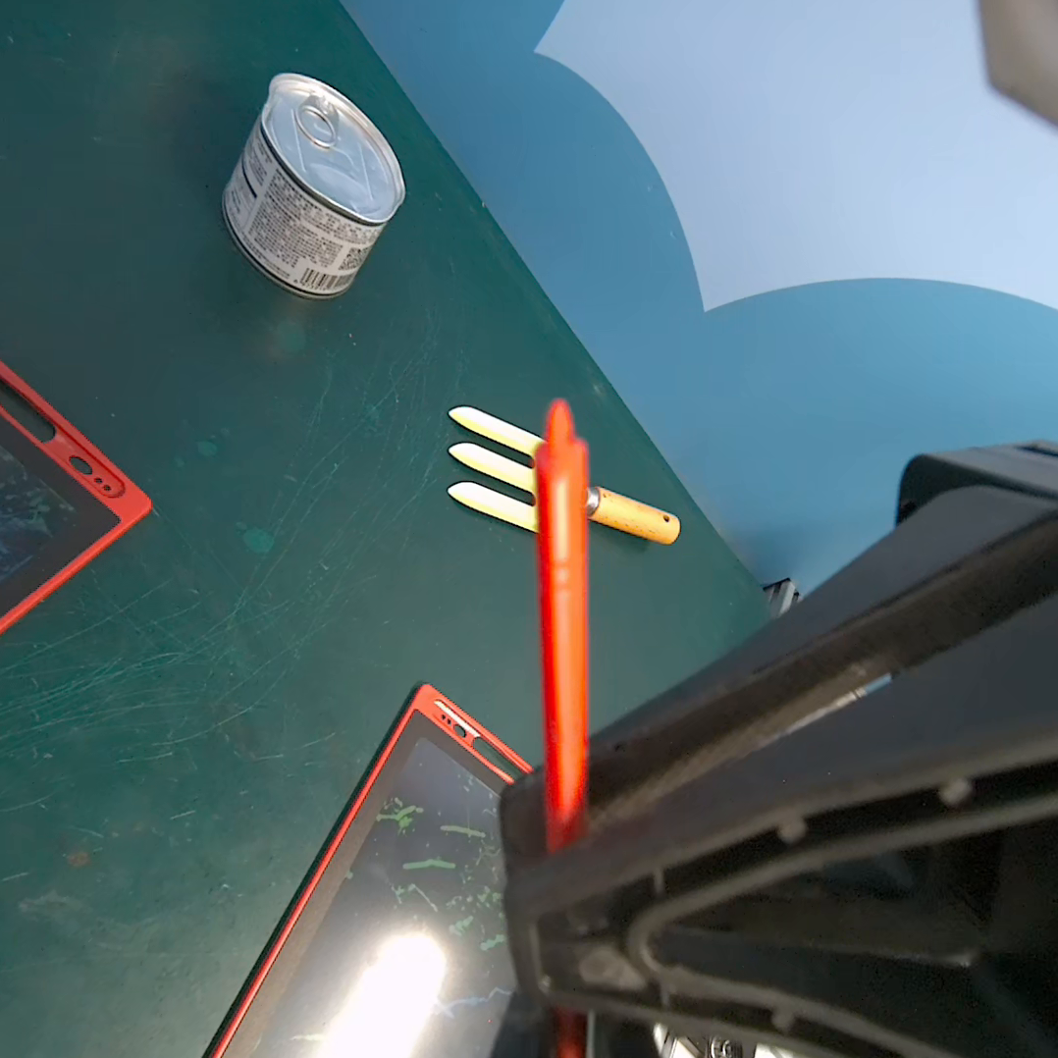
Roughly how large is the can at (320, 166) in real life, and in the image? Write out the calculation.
True size ~ 9.3 cm
Edges: (258, 267), (357, 108)
Size in pixels = sqrt((357 - 258)**2 + (267 - 108)**2) = 187 px
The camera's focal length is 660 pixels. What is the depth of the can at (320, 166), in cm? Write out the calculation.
Depth = focal length * true size / size in pixels = 660 * 9.3 / 187 = 32.8 cm
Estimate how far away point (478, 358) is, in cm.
44.2
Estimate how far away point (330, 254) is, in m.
0.341
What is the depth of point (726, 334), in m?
0.532
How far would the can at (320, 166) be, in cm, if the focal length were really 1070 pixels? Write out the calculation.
Depth = focal length * true size / size in pixels = 1070 * 9.3 / 187 = 53.2 cm
